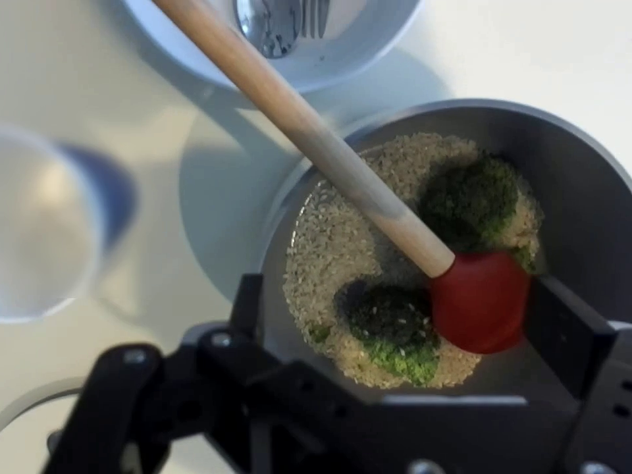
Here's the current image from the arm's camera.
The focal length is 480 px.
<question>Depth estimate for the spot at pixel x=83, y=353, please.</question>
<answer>13.4 in</answer>
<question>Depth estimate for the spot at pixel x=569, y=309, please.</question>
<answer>5.3 in</answer>
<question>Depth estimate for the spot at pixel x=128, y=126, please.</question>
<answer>12.3 in</answer>
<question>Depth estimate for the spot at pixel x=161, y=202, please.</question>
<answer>12.7 in</answer>
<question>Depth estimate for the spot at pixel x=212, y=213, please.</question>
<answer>12.9 in</answer>
